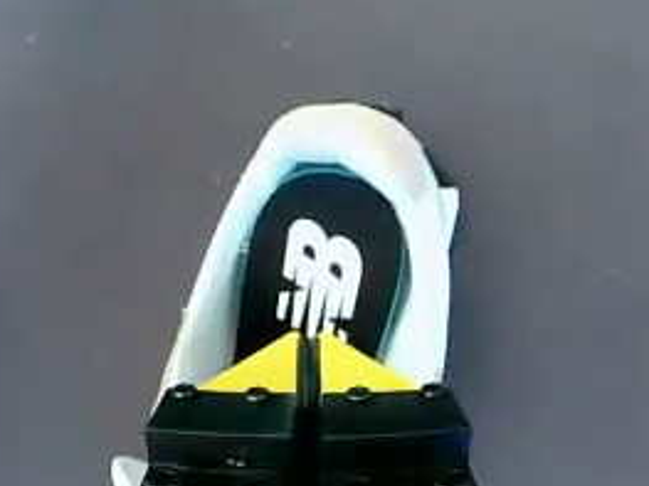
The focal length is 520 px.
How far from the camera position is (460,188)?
0.259 m

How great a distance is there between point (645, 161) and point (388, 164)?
184 mm

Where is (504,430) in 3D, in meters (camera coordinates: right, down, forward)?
(0.091, 0.099, 0.245)

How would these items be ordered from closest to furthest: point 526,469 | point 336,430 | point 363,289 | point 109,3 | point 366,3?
point 336,430
point 363,289
point 526,469
point 366,3
point 109,3

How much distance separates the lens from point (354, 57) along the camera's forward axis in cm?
27.2

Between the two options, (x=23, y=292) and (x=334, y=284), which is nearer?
(x=334, y=284)

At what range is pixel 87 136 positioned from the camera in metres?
0.293

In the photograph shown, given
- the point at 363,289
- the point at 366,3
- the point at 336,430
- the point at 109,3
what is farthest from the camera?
the point at 109,3

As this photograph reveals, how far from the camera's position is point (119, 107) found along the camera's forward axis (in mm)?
291

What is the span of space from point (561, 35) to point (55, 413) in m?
0.374

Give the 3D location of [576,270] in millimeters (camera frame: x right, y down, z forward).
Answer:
(128, 18, 246)

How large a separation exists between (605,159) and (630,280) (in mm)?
66

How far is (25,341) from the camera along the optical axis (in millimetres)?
288

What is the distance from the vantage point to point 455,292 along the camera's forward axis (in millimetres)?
255

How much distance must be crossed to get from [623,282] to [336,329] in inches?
6.12

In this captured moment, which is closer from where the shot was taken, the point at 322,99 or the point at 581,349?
the point at 581,349

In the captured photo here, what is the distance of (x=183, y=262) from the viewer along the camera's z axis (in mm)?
276

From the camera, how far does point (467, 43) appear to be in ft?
0.865

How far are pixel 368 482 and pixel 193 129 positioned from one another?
245 millimetres

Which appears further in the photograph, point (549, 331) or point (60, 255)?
point (60, 255)

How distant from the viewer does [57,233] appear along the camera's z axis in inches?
11.42

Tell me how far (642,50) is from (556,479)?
0.799 ft

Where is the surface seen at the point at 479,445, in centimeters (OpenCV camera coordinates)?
(7.8, 10.6, 24.6)
